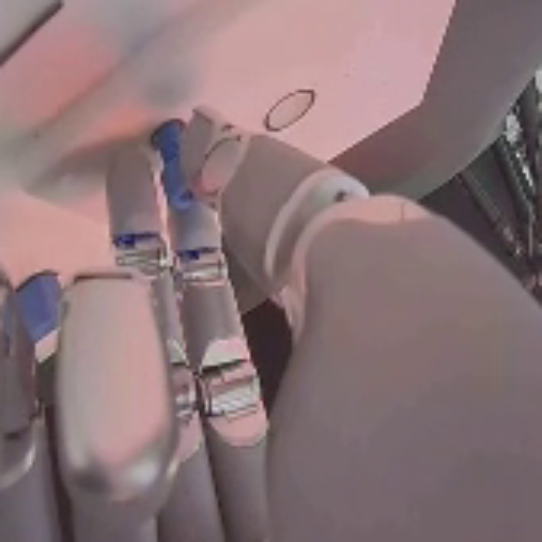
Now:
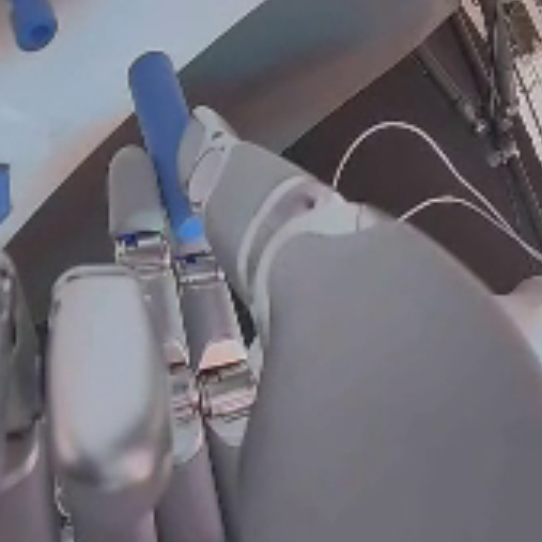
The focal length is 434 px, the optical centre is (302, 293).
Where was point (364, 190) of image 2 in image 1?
hidden
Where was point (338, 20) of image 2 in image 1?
[404, 157]
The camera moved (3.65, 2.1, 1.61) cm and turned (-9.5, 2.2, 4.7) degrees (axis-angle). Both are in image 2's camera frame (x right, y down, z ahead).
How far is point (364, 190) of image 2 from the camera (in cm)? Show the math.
Same point in image 1: hidden, so can't triangulate
Estimated depth ≈ 63.9 cm
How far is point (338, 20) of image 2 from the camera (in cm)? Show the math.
Same point in image 1: (404, 157)
Lens distortion: too large to triangulate
Estimated depth ≈ 34.2 cm
